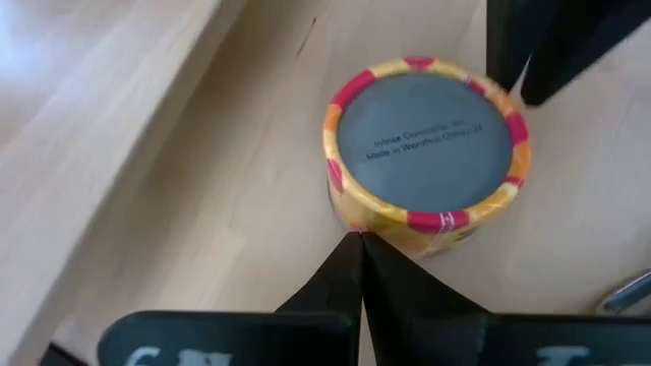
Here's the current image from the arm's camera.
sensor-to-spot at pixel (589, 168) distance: 13 cm.
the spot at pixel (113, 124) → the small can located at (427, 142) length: 10 cm.
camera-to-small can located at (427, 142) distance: 10 cm.
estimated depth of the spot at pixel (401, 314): 6 cm.
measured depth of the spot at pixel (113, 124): 10 cm.
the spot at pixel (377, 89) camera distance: 11 cm.
